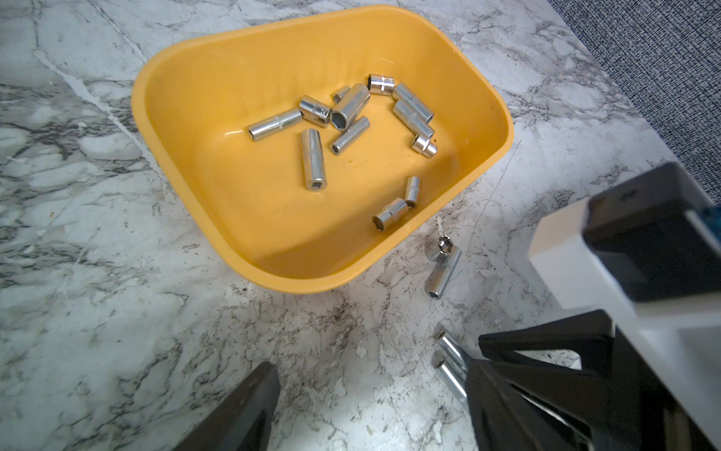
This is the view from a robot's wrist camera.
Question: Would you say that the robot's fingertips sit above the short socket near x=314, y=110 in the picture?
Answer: no

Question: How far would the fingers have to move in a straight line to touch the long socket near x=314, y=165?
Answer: 0.143 metres

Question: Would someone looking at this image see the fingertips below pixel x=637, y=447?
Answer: no

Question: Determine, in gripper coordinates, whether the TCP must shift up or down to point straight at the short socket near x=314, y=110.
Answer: up

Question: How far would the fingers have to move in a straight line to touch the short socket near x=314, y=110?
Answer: 0.189 metres

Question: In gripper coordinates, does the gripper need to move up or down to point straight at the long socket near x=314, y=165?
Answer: up

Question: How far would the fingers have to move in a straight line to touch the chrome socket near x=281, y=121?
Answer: 0.184 metres

